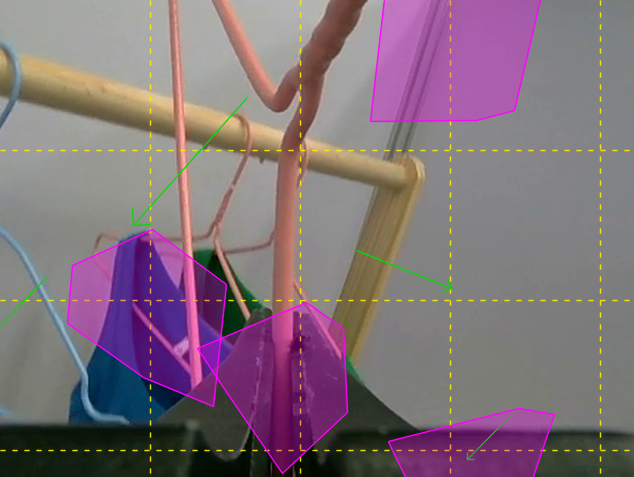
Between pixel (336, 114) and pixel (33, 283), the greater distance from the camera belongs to pixel (336, 114).
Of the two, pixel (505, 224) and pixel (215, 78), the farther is pixel (505, 224).
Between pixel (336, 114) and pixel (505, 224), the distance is 13 inches.
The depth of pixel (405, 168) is 25 inches.
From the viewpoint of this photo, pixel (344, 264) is 43 inches away.
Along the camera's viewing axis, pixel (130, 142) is 28 inches out.
